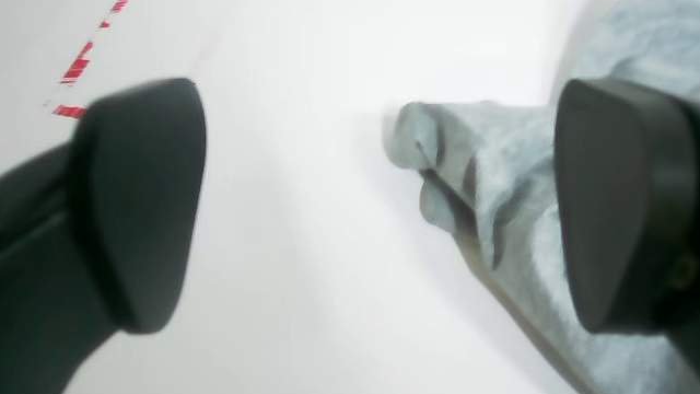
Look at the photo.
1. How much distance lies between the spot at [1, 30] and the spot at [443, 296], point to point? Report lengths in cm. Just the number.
35.0
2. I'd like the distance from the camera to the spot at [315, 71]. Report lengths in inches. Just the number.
14.6
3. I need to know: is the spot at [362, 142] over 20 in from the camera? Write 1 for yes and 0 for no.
0
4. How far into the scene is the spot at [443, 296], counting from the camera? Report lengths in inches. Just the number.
11.0
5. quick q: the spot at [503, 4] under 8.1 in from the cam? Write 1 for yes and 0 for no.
0
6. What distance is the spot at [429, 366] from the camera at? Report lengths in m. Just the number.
0.262
